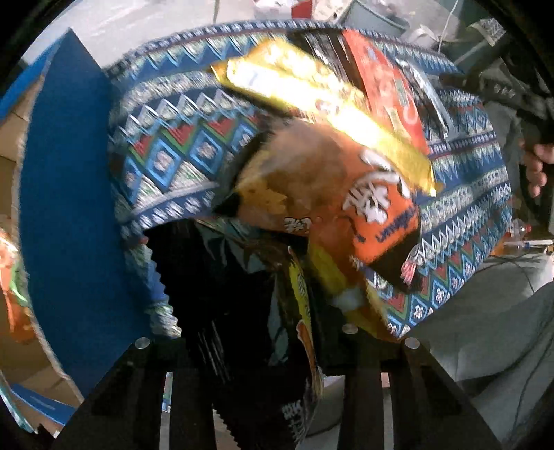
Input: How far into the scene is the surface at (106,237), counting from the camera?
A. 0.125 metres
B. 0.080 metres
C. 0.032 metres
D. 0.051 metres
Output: A. 0.125 metres
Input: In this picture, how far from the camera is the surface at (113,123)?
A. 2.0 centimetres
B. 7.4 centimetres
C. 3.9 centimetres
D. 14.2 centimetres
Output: D. 14.2 centimetres
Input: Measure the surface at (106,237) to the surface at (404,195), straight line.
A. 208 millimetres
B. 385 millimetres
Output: A. 208 millimetres
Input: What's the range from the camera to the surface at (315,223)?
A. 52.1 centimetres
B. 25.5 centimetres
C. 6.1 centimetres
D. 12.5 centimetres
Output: D. 12.5 centimetres
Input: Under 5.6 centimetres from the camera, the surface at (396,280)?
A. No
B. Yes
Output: A. No
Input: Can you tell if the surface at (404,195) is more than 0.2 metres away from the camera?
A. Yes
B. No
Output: B. No
